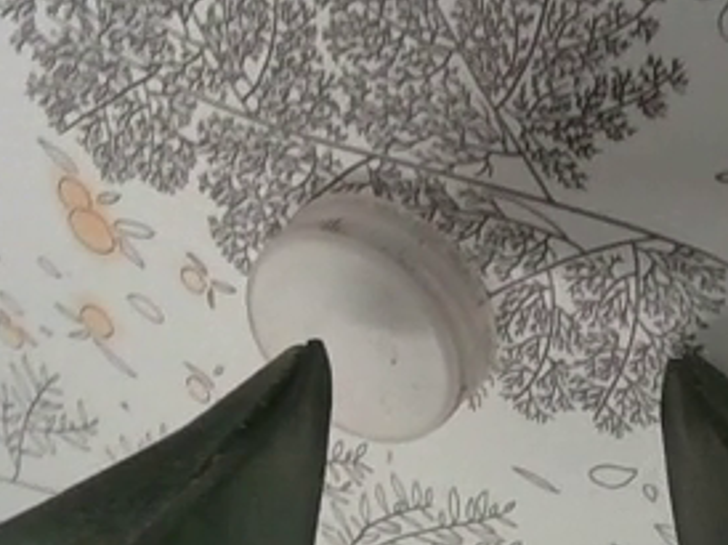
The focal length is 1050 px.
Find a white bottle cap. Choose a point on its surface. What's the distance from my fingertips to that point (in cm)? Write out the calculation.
Where the fingertips would meet: at (495, 372), depth ≈ 14.9 cm
White bottle cap: at (357, 275), depth ≈ 15.8 cm
Ahead = object depth − fingertip depth = 15.8 − 14.9 = 0.9 cm
Right of the fingertips ≈ -2.1 cm
Down from the fingertips ≈ -1.4 cm
Distance = √(ahead² + right² + down²) = √(0.9² + (-2.1)² + (-1.4)²) = 2.7 cm
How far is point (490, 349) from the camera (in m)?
0.165
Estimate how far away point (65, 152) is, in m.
0.191
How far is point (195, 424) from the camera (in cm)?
11.1
